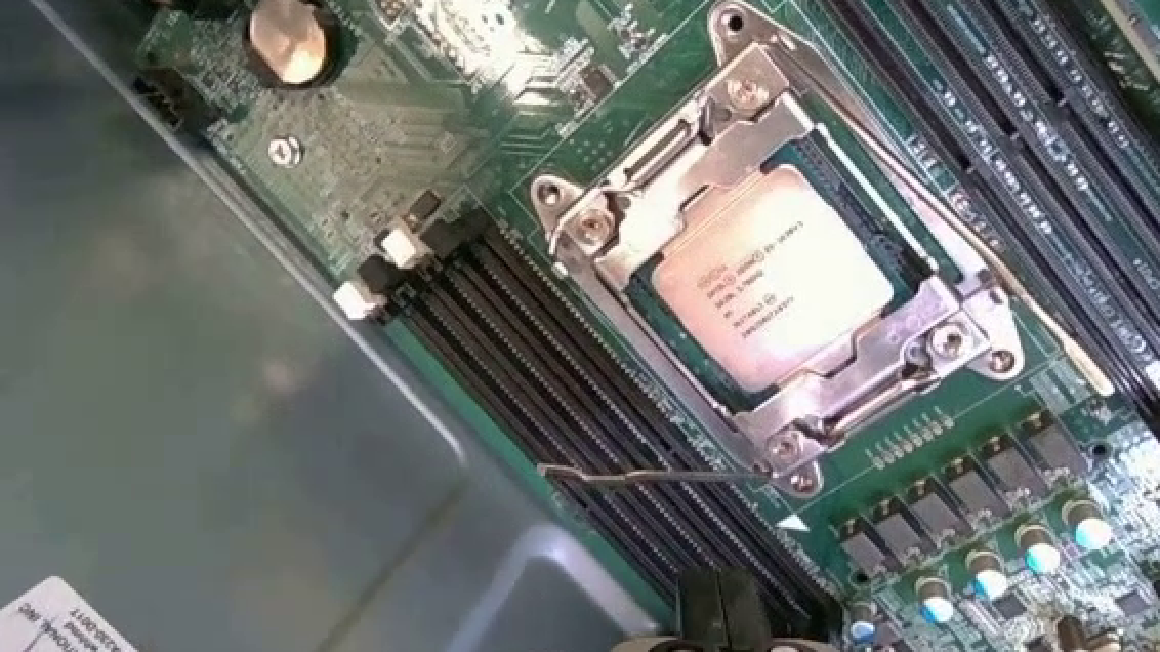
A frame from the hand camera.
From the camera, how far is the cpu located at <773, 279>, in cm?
17.8 centimeters

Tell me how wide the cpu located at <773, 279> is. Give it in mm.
43 millimeters

